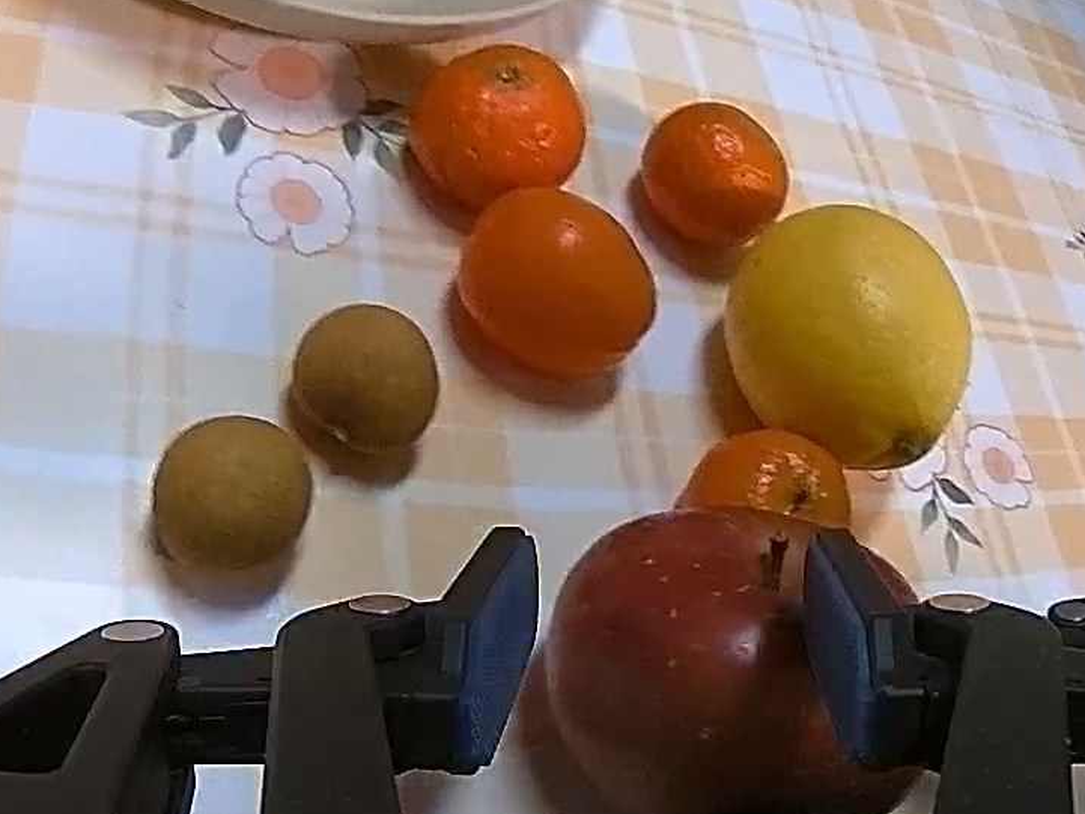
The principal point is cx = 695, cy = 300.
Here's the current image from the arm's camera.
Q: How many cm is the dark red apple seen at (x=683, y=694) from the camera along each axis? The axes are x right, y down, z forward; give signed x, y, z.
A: (0.3, 5.6, 15.1)
